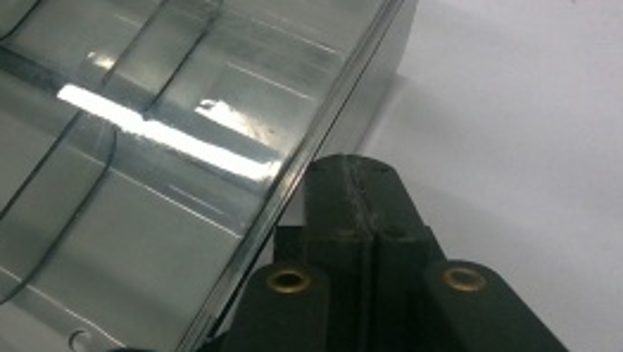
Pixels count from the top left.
**Tell me the distance between the camera and point (284, 303). Measure in metres. Roughly is fine.**
0.07

**Is point (231, 181) located more distant from the camera compared to point (365, 196)?**
yes

**I'd like the distance from the camera to point (43, 46). Measure in metres. Roughly is fine.**
0.17

**How far away does point (96, 291) sit from the point where this was shot (metres)? Roughly is fine.**
0.14

**Guess how far point (609, 305) is from the lens. Measure in metres. Roughly is fine.**
0.13

**From point (43, 46), how far is point (96, 291) (metres)? Roughly is fine.**
0.09

**How far is it from point (609, 305) over to point (284, 303) (metres)? Roughly is fine.**
0.10

